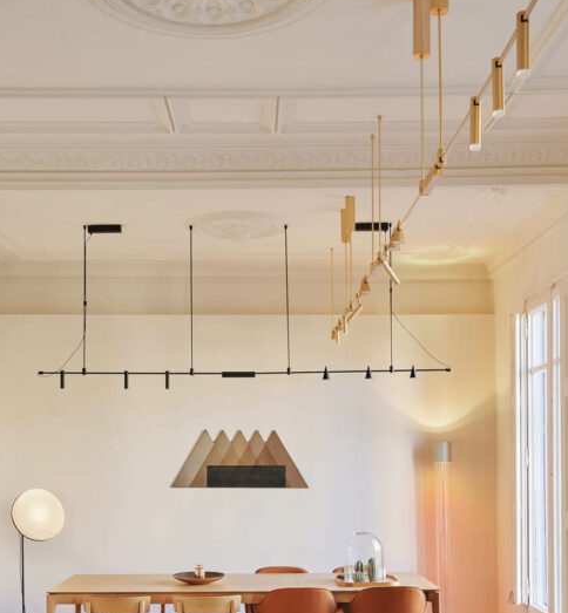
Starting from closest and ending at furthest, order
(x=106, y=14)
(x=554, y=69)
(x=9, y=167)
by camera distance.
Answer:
1. (x=106, y=14)
2. (x=554, y=69)
3. (x=9, y=167)

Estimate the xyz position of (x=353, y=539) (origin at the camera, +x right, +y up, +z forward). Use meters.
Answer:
(0.63, -2.13, 9.01)

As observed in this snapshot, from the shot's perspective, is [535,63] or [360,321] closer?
[535,63]

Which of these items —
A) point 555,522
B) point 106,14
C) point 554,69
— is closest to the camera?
point 106,14

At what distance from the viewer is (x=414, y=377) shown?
9.90 meters

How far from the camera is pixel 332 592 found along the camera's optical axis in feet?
24.6

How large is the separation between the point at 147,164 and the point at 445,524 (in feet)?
17.2

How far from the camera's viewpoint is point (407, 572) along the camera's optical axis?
9.53m

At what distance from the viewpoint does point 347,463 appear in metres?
9.84

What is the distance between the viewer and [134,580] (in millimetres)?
7957

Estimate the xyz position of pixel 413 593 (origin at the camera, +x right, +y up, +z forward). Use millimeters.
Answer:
(954, -2120, 7299)

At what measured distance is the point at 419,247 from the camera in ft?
31.1

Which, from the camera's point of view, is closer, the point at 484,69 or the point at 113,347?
the point at 484,69

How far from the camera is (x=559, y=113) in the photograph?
5.73 meters

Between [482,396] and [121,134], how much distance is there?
17.8 ft

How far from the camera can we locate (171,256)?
32.2ft

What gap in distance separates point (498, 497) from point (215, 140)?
5389 millimetres

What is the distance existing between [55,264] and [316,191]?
149 inches

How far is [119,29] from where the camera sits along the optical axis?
4405 mm

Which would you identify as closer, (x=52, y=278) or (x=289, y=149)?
(x=289, y=149)

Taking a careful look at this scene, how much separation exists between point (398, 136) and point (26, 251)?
4679mm

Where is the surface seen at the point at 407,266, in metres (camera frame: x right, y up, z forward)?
(1.26, 0.40, 10.21)

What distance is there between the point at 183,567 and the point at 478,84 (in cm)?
606
